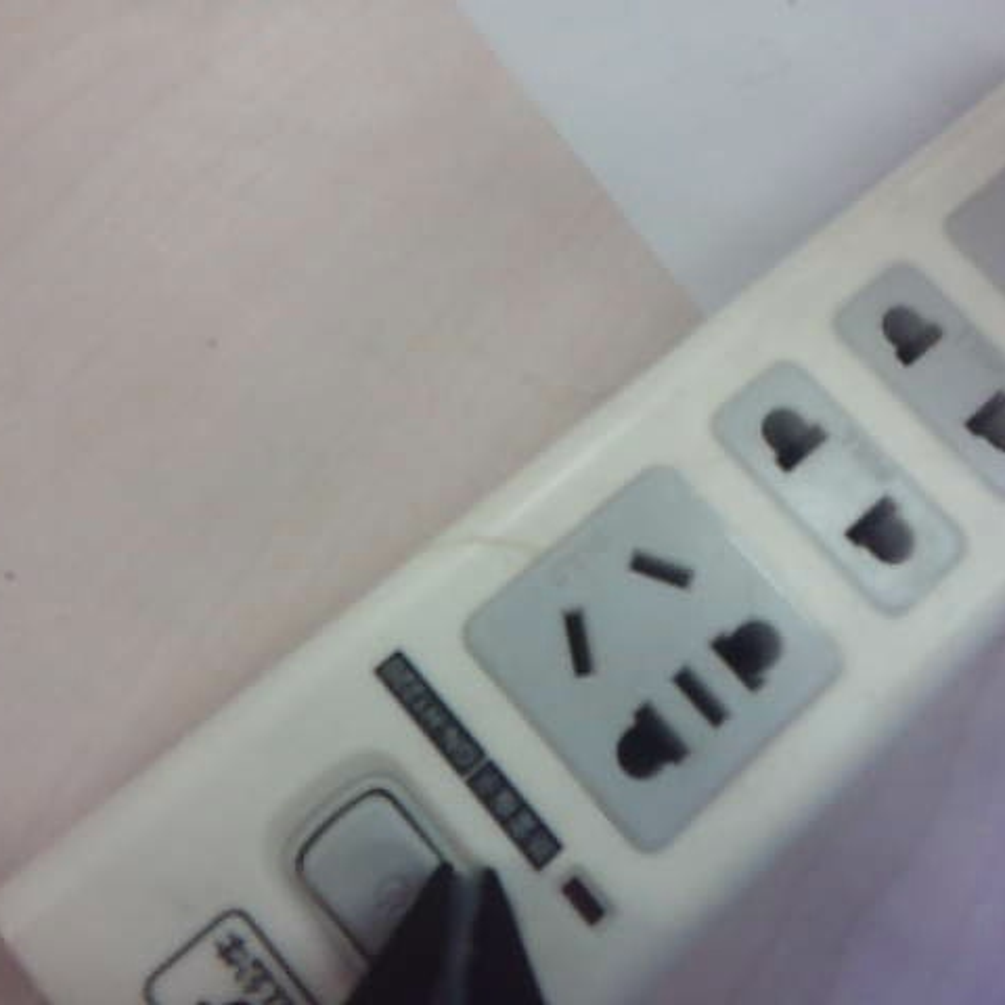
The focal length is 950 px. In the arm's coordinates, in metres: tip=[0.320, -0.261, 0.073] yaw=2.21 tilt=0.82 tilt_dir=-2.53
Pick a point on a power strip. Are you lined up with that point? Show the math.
Power strip: at (604, 700)
Spot straight below the gripper: (468, 880)
Gap right in the image: about 0.014 m
Gap up in the image: about 0.019 m
Image right, in the arm's axes = (cos(yaw), sin(yaw)) = (cos(2.21), sin(2.21)) = (-0.597, 0.803)
Image up, in the arm's axes = (-sin(yaw), cos(yaw)) = (-0.803, -0.597)
Move = gap right * image right + gap up * image up = 0.014 * (-0.597, 0.803) + 0.019 * (-0.803, -0.597) = (-0.024, 0.000) m
Target = tip + move = (0.320, -0.261) + (-0.024, 0.000) = (0.296, -0.261) m
Length of the move = sqrt((-0.024)^2 + 0.000^2) = 0.024 m
Lined up (within 0.02 m)? 0.024 >= 0.02, so no
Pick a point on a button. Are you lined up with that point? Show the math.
Button: at (369, 859)
Spot straight below the gripper: (468, 880)
Gap right in the image: about -0.010 m
Gap up in the image: about 0.001 m
Image right, in the arm's axes = (cos(yaw), sin(yaw)) = (cos(2.21), sin(2.21)) = (-0.597, 0.803)
Image up, in the arm's axes = (-sin(yaw), cos(yaw)) = (-0.803, -0.597)
Move = gap right * image right + gap up * image up = -0.010 * (-0.597, 0.803) + 0.001 * (-0.803, -0.597) = (0.005, -0.009) m
Target = tip + move = (0.320, -0.261) + (0.005, -0.009) = (0.325, -0.270) m
Length of the move = sqrt(0.005^2 + (-0.009)^2) = 0.010 m
Lined up (within 0.02 m)? 0.010 < 0.02, so yes
